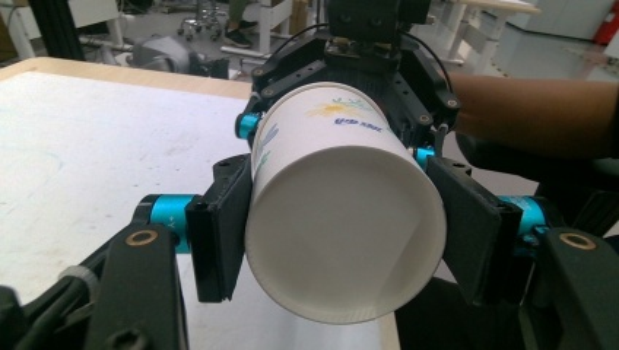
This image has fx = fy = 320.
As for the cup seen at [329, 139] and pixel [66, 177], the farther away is pixel [66, 177].
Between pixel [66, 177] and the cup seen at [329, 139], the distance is 32.2 cm.
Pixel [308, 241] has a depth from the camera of 8.4 cm.
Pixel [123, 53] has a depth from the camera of 217.4 cm.
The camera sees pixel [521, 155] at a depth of 35.1 cm.
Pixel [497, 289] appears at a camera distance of 7.6 cm.
